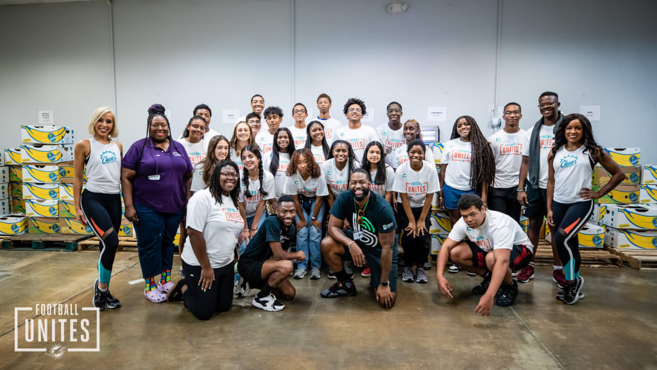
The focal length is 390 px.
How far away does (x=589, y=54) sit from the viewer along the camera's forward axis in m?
5.59

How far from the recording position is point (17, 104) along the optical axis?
663 centimetres

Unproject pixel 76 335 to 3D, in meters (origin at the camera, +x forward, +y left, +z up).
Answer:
(2.70, 1.76, -1.05)

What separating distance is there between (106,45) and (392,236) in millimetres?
5910

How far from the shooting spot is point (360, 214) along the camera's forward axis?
3.22m

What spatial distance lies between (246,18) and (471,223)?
4.85 meters

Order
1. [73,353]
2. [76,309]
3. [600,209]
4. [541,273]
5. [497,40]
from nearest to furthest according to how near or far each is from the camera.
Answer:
1. [73,353]
2. [76,309]
3. [541,273]
4. [600,209]
5. [497,40]

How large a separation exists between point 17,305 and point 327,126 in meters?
3.49

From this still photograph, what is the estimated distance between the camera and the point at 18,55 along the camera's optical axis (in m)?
6.55

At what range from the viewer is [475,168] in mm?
3820

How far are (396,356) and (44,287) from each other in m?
3.33

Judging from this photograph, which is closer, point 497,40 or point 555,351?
point 555,351

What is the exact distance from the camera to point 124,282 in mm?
3811

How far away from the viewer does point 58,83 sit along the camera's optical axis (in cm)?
652

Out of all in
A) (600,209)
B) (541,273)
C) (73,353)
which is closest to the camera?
(73,353)

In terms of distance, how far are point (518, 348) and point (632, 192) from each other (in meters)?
3.45

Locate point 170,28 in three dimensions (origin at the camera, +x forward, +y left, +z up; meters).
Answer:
(6.20, 2.54, 2.51)

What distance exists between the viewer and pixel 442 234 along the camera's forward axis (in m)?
4.38

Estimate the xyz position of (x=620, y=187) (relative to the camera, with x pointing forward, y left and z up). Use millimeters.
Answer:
(4723, -3571, -35)

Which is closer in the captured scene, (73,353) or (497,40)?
(73,353)

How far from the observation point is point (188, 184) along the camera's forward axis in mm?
3451

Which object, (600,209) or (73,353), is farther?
(600,209)

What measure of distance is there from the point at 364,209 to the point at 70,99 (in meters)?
5.95
